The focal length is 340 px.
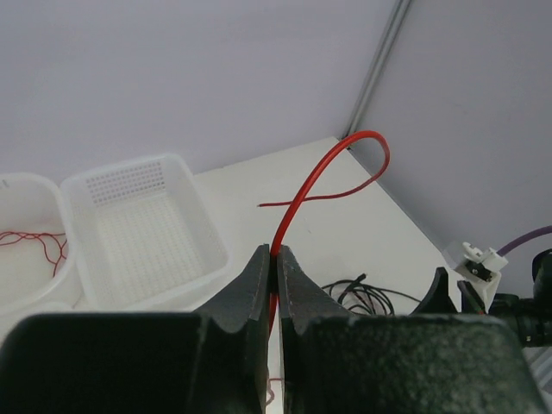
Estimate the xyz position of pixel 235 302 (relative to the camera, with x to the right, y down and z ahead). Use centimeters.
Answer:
(-1.0, 2.2, 8.3)

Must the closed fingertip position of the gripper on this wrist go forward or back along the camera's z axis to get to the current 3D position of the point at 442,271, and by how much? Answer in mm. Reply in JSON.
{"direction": "forward", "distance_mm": 319}

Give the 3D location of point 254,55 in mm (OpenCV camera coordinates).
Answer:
(-52, -339, 729)

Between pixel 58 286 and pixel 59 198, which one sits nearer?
pixel 58 286

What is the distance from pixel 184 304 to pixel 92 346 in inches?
27.76

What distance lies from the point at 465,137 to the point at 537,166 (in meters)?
0.166

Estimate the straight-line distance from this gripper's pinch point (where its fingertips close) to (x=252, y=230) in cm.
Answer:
68.7

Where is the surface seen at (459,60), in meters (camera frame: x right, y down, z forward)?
(0.412, -0.344, 0.761)

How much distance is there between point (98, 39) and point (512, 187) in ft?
2.862

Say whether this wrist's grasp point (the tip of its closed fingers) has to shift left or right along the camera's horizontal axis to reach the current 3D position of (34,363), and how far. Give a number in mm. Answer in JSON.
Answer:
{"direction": "left", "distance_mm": 21}

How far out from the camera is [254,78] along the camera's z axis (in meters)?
0.776

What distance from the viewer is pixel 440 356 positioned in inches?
1.22

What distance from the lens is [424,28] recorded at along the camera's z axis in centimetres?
80.6

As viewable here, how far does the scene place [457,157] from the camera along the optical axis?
2.745 ft

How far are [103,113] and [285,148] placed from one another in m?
0.527

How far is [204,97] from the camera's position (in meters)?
0.745

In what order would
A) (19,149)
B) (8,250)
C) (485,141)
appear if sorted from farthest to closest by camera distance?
(485,141) → (8,250) → (19,149)

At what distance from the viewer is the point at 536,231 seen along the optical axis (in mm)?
709

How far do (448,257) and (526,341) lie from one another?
124 millimetres

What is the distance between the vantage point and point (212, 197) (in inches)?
34.61

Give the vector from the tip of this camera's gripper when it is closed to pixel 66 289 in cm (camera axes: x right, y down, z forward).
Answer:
(-35.6, 11.3, 41.8)

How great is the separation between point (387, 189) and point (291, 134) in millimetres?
341

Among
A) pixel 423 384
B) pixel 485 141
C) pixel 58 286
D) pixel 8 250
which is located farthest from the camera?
pixel 485 141

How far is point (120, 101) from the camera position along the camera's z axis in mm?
650

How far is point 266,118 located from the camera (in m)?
0.895

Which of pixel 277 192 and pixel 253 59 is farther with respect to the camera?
pixel 277 192

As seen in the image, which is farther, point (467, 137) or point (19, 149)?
point (467, 137)
